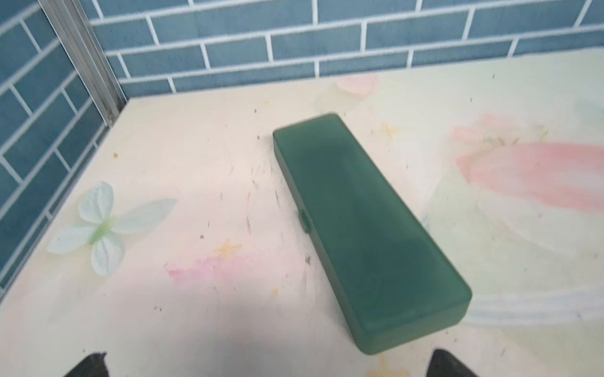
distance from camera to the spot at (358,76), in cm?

40.5

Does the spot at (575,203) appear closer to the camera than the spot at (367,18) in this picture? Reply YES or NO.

YES

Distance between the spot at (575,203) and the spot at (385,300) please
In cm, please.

17.4

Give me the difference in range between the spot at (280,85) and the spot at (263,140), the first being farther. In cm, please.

6.9

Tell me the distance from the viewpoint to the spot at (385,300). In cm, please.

19.3

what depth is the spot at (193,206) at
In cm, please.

28.4

